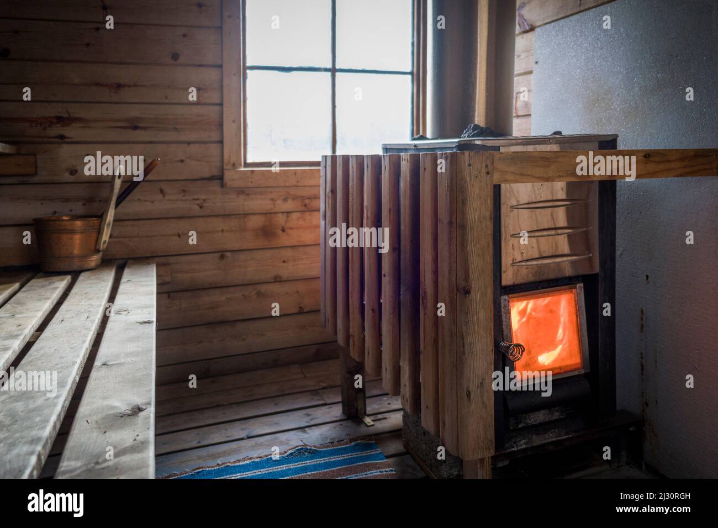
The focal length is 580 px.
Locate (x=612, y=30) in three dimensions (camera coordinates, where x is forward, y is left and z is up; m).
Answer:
(2.14, -0.93, 0.86)

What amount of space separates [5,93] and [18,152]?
26 cm

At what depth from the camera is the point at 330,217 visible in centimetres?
240

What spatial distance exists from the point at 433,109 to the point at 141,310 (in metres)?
1.32

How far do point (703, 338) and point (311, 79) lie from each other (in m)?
2.22

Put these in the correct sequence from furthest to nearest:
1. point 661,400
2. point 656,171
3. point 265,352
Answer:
point 265,352, point 661,400, point 656,171

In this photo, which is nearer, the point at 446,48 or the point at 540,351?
the point at 540,351

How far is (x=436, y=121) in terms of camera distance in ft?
7.50

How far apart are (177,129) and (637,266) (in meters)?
2.10

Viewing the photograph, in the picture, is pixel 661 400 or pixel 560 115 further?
pixel 560 115

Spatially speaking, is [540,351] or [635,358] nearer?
[540,351]

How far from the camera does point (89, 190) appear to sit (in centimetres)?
268

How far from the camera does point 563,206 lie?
1.71m

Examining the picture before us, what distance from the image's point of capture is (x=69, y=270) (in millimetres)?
2420

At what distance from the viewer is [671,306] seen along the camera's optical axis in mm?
1943

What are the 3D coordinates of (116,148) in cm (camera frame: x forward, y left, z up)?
(270, 112, 53)

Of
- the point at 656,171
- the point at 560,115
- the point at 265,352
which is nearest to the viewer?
the point at 656,171

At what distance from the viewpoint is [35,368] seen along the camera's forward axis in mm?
1307

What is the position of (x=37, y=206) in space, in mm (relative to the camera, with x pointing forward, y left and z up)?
(2615, 1441, 259)

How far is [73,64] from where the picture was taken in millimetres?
2600

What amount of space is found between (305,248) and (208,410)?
0.97 m

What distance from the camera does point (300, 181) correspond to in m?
3.04

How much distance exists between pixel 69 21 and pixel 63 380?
6.52ft
